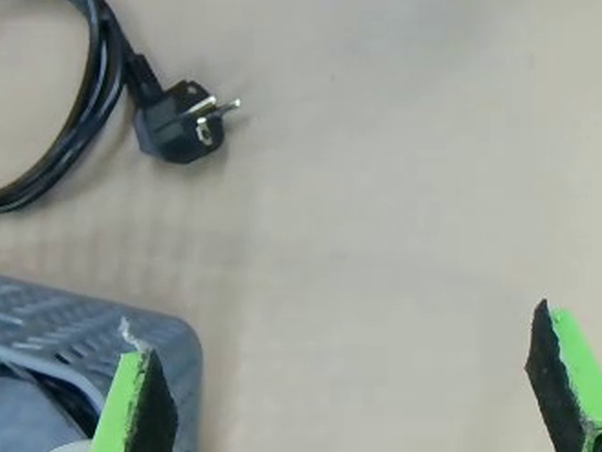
Input: Depth to the surface at (149, 407), please.
Output: 0.122 meters
Input: What is the distance between the camera and the surface at (526, 229)?
Output: 0.311 meters
Input: I want to know how far the surface at (11, 372) is from the surface at (149, 407).
Output: 0.282 meters
Input: What is the distance between the surface at (205, 154) and the surface at (526, 229), measured point to point?
Output: 0.165 meters
Input: Would the surface at (79, 41) be more than 0.2 meters from the camera in this shot? Yes or no?
Output: yes
Input: What is the depth value of the surface at (11, 372)?
Output: 0.361 meters
